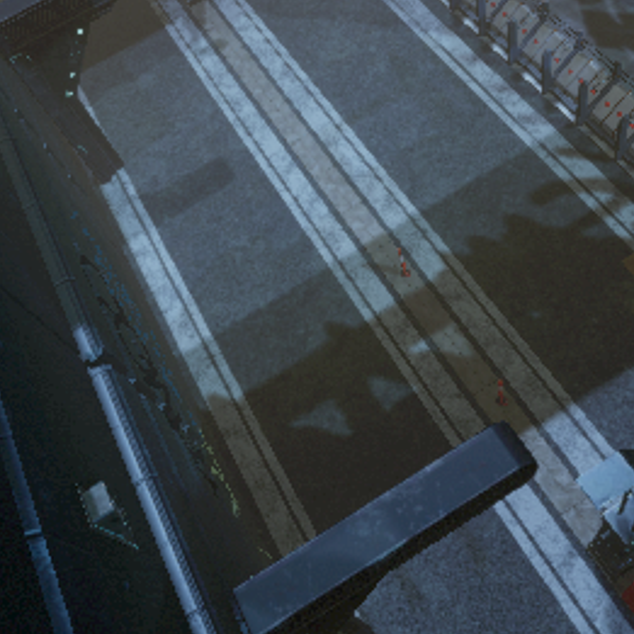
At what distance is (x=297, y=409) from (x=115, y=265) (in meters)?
4.31

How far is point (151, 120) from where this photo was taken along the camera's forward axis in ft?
63.7

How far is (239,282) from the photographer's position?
651 inches

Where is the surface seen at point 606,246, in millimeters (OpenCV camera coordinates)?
(5628, -1406, 14984)

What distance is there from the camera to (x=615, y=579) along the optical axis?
39.9ft

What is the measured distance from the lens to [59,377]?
26.0 feet

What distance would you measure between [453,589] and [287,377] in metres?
4.87

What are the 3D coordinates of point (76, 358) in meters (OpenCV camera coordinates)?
(-2.73, 0.44, 8.91)

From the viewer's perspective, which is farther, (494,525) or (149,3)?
(149,3)

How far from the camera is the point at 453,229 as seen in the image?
15949 millimetres

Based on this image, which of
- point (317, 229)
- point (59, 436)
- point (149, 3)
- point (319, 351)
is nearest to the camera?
point (59, 436)

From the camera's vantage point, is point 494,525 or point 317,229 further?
point 317,229

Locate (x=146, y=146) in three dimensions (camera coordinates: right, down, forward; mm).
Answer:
(-4196, -4246, 19015)

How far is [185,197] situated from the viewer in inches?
708

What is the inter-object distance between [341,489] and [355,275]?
4372 millimetres

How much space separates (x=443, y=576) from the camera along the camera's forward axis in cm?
1300

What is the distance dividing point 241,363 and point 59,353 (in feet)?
24.3

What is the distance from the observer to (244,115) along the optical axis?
18772mm

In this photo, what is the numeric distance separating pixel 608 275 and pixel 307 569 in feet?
29.6

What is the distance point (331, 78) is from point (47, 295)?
11.5 metres

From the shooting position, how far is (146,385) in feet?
34.9

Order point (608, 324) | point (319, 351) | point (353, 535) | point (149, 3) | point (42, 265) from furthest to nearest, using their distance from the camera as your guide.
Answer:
point (149, 3)
point (319, 351)
point (608, 324)
point (42, 265)
point (353, 535)
